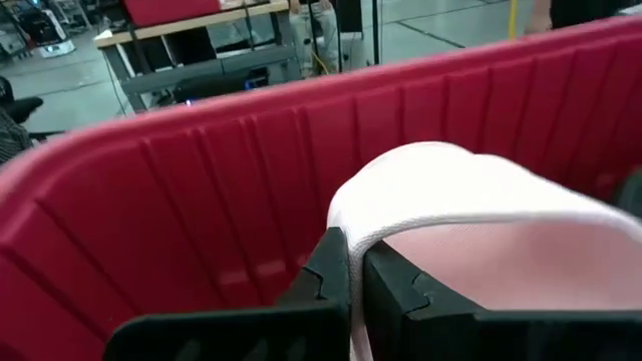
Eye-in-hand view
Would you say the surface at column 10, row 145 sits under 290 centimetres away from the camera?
yes
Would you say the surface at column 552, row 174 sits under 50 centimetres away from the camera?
yes
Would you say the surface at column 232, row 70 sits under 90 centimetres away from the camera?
no
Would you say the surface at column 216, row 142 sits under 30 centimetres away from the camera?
yes
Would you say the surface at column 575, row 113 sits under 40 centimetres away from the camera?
yes
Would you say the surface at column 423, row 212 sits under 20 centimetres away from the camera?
yes
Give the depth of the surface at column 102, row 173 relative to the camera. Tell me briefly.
Approximately 20.0 centimetres.
